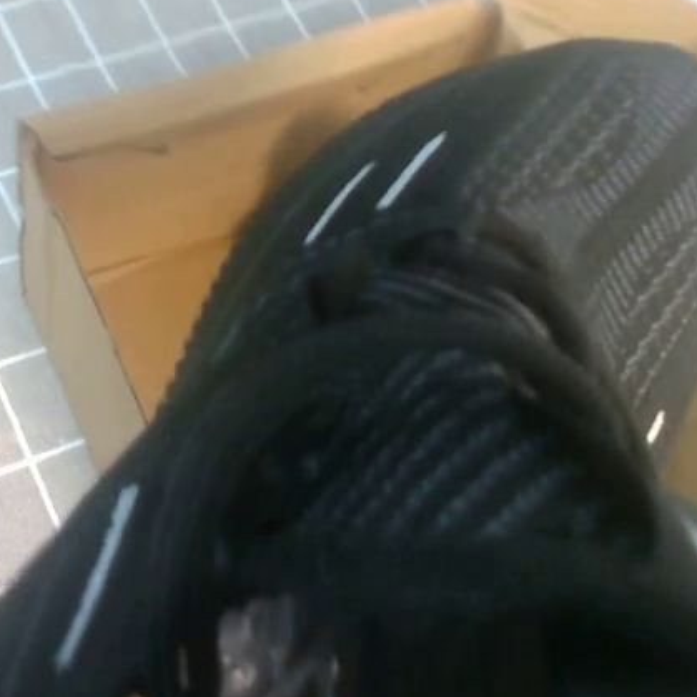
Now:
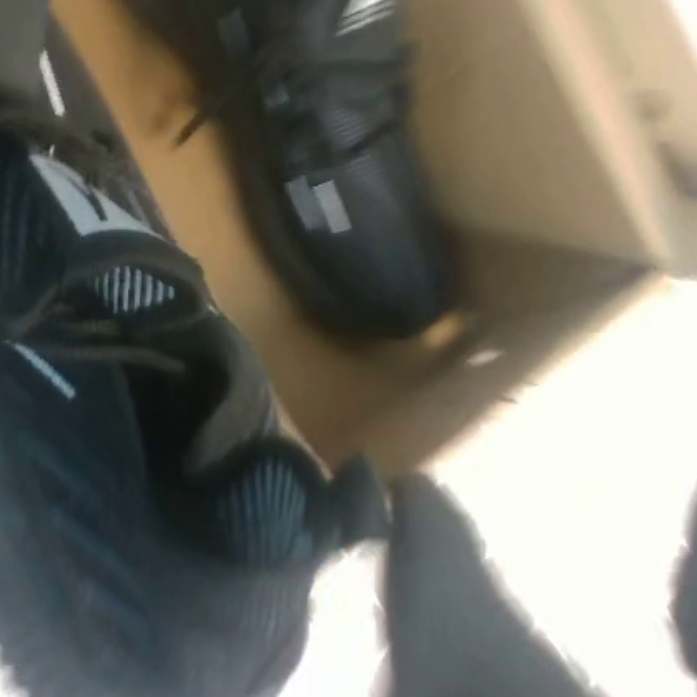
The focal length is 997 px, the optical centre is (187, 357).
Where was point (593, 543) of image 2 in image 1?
out of view
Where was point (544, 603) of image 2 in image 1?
out of view
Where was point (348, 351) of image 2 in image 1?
out of view
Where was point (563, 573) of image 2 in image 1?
out of view
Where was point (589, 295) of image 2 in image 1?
out of view
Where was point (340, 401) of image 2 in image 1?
out of view
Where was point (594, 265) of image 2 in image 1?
out of view
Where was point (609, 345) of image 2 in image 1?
out of view
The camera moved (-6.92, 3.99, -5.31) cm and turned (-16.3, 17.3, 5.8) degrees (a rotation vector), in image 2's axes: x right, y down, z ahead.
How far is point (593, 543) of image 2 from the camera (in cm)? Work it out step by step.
In image 1: out of view, so can't triangulate
Estimated depth ~ 55.8 cm
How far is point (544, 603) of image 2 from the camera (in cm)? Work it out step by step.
In image 1: out of view, so can't triangulate
Estimated depth ~ 53.9 cm
